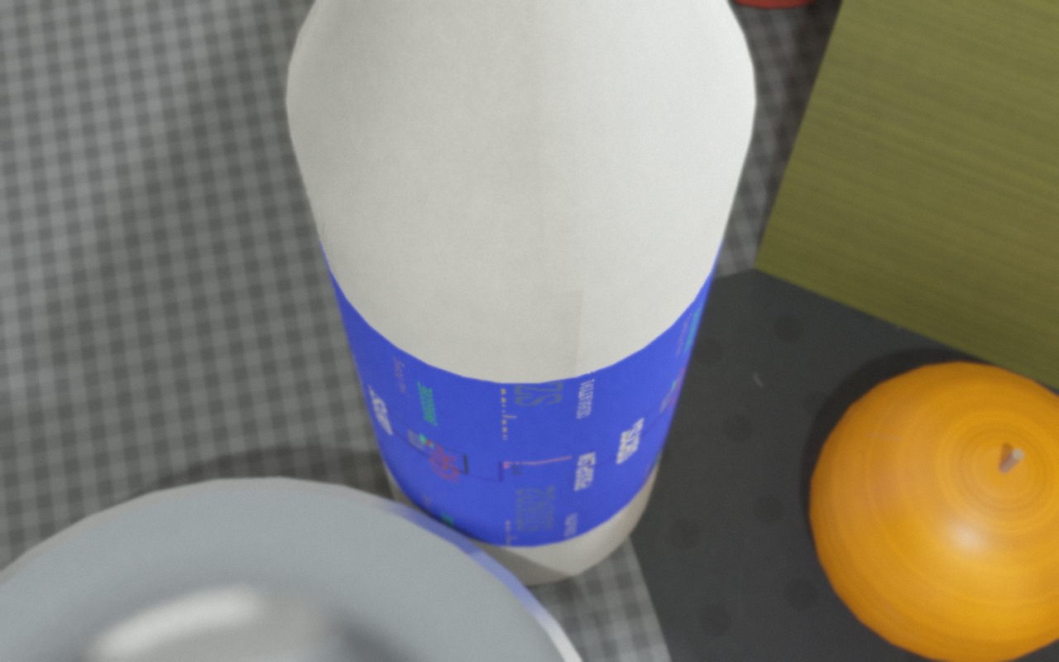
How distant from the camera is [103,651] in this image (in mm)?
356

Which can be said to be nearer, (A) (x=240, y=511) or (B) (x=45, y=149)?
(A) (x=240, y=511)

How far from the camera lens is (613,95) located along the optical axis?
19.3 cm

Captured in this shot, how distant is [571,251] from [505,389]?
0.047 m

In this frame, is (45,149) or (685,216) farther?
(45,149)

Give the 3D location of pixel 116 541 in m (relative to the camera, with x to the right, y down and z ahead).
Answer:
(-0.100, 0.051, 0.342)

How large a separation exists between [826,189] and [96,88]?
233 millimetres

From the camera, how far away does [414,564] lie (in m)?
0.348

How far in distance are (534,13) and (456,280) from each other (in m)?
0.048

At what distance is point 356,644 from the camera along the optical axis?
0.364 meters

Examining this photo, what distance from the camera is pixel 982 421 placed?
0.332 meters

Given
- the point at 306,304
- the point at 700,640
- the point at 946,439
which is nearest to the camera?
the point at 946,439

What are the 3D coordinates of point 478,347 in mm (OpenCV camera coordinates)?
(-8, 3, 234)

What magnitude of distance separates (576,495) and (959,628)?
0.097m

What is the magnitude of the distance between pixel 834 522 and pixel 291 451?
153 millimetres

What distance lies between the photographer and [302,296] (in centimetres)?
41.9

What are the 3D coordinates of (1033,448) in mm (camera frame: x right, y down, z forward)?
(118, 27, 329)

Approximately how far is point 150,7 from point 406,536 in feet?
0.714

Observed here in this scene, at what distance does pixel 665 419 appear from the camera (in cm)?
31.8

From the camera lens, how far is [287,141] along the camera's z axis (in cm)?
44.0

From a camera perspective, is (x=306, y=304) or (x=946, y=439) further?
(x=306, y=304)

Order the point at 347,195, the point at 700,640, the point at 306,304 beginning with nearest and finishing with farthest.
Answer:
the point at 347,195, the point at 700,640, the point at 306,304

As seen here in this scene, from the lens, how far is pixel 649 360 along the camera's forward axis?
259mm
